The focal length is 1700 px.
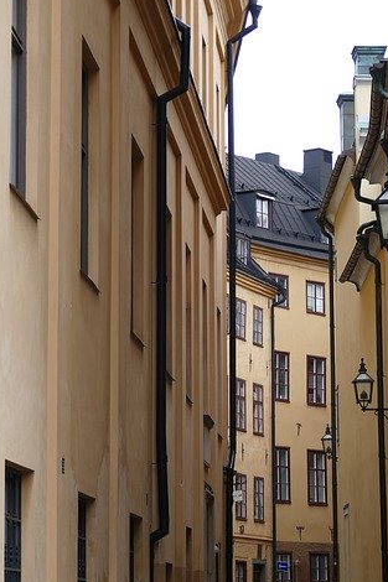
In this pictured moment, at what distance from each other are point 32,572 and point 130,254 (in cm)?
620

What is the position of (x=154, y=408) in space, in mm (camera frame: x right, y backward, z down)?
(-431, -18482, 1274)

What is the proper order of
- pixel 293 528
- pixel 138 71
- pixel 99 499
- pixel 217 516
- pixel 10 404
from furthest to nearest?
pixel 293 528 → pixel 217 516 → pixel 138 71 → pixel 99 499 → pixel 10 404

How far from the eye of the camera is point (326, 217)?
4601 cm

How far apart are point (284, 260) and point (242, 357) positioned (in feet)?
20.2

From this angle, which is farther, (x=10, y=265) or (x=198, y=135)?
(x=198, y=135)

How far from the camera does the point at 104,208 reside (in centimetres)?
1506

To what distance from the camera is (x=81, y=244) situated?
1420cm

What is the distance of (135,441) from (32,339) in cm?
580

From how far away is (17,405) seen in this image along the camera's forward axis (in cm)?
1081

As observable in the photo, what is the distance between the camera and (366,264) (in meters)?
35.6

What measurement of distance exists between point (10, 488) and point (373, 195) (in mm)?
26418

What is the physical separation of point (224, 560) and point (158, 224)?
473 inches

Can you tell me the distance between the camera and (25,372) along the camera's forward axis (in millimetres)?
11086

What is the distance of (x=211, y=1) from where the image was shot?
28.3 metres

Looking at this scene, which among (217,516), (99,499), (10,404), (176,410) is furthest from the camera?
(217,516)

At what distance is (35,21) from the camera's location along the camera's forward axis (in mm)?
11873

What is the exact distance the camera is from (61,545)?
1201cm

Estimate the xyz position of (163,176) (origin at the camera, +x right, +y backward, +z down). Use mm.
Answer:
(-350, -19199, -1295)

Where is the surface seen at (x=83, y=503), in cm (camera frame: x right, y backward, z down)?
(-91, -1396, 175)

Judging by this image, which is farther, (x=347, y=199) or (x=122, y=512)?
(x=347, y=199)

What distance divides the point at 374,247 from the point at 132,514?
1792 centimetres

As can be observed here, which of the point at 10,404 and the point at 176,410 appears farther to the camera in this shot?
the point at 176,410
